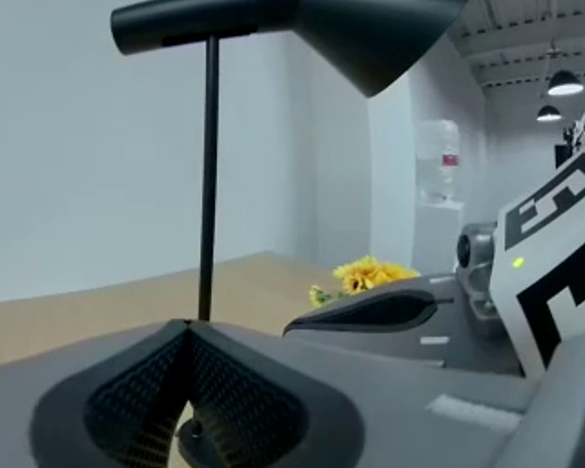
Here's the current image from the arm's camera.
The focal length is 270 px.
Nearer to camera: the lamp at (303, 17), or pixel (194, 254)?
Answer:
the lamp at (303, 17)
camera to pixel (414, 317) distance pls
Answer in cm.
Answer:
approximately 17.1 cm
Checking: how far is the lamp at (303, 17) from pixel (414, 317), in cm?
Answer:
approximately 21.1 cm
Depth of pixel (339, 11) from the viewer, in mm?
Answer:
approximately 164 mm
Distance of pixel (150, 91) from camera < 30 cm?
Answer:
no
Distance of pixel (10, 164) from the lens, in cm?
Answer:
approximately 36.7 cm
